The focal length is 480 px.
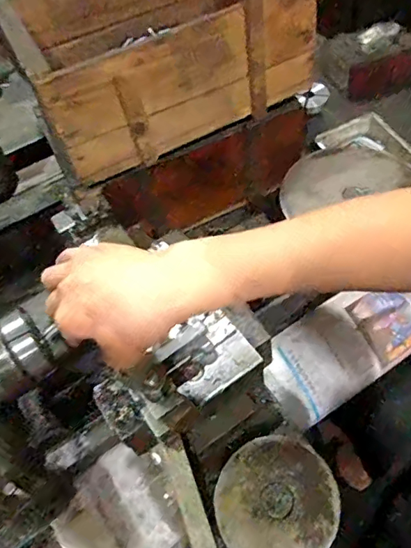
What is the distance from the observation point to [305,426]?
1.933 feet

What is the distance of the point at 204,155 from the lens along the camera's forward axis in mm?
681

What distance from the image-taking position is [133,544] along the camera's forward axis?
0.56 metres

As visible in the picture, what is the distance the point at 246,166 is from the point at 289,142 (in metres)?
0.08

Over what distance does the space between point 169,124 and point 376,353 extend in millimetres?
400

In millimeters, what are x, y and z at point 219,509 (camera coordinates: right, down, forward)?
(12, 190, 394)

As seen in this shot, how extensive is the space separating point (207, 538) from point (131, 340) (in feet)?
0.57

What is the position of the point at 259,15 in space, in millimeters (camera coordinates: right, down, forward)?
(63, -303, 546)

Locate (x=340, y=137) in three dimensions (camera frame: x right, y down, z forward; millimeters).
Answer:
(241, -243, 826)

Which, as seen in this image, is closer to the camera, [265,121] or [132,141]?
[132,141]

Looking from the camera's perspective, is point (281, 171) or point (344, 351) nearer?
point (344, 351)

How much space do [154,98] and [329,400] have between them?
43.1 centimetres

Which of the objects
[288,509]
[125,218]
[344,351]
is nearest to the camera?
[288,509]

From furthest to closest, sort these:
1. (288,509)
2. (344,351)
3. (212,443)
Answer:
(344,351), (212,443), (288,509)

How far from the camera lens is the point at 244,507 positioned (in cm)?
39.1

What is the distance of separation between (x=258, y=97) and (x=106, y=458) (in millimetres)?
495

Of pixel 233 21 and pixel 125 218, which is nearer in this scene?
pixel 233 21

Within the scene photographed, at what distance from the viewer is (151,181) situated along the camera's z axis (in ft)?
2.22

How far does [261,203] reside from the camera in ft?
2.49

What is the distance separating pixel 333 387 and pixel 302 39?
1.482 feet

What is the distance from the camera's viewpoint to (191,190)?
0.71m

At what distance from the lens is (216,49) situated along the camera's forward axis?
56.3 centimetres

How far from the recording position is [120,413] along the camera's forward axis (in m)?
0.47
